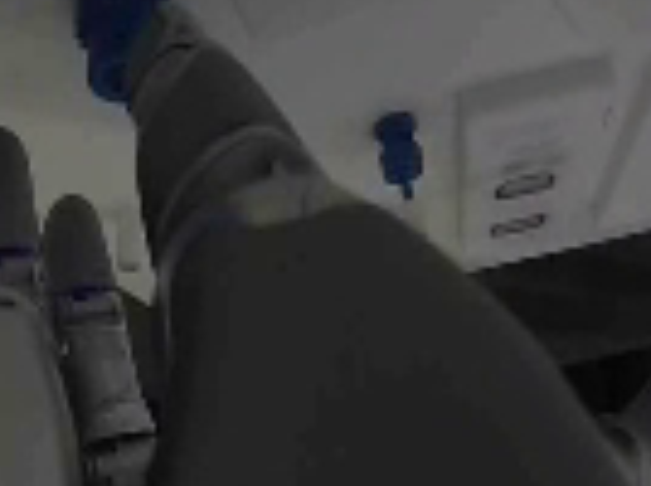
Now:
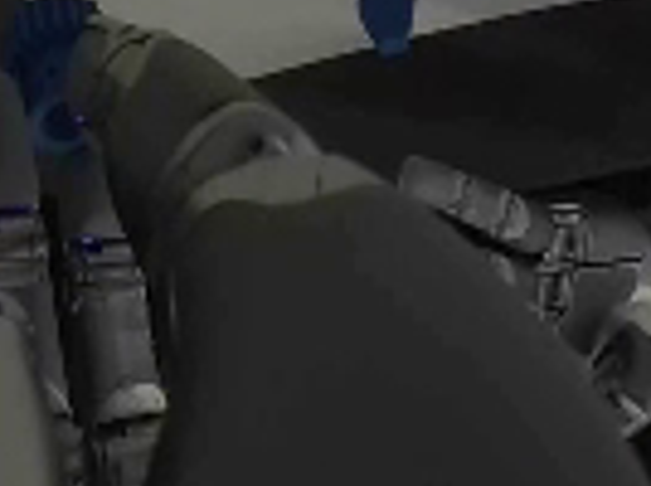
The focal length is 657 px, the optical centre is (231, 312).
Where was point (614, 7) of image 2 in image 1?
[567, 256]
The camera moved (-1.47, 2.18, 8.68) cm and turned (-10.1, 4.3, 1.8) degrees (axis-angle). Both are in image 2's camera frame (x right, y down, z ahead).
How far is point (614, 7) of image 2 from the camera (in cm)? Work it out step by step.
Same point in image 1: (567, 256)
Lens distortion: too large to triangulate
Depth by eye ≈ 26.5 cm
